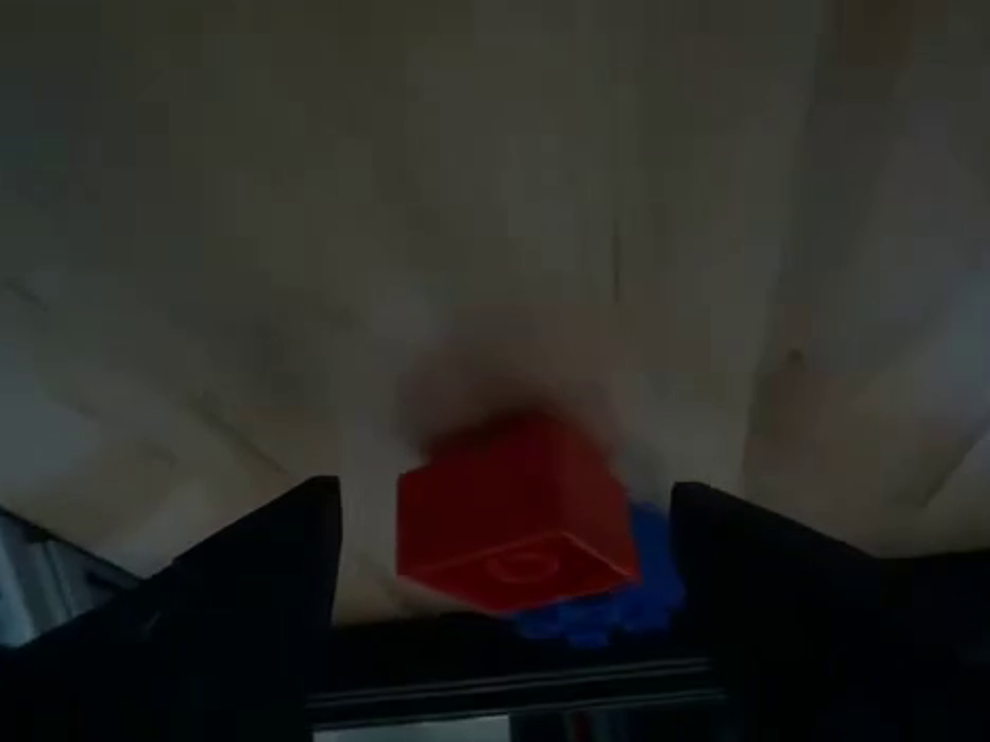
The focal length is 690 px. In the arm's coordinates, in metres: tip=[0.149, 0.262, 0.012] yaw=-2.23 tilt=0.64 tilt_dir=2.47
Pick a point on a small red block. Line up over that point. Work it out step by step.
Small red block: at (517, 514)
Going straight down, the gripper lands at: (514, 502)
Gap right in the image ≈ 0.001 m
Gap up in the image ≈ -0.003 m
Image right, in the arm's axes = (cos(yaw), sin(yaw)) = (cos(-2.23), sin(-2.23)) = (-0.612, -0.790)
Image up, in the arm's axes = (-sin(yaw), cos(yaw)) = (0.790, -0.612)
Move = gap right × image right + gap up × image up = 0.001 × (-0.612, -0.790) + (-0.003) × (0.790, -0.612) = (-0.003, 0.001) m
Target = tip + move = (0.149, 0.262) + (-0.003, 0.001) = (0.146, 0.263) m
Distance to move = √((-0.003)² + 0.001²) = 0.003 m
Lined up already (within 0.02 m)? 0.003 < 0.02, so yes
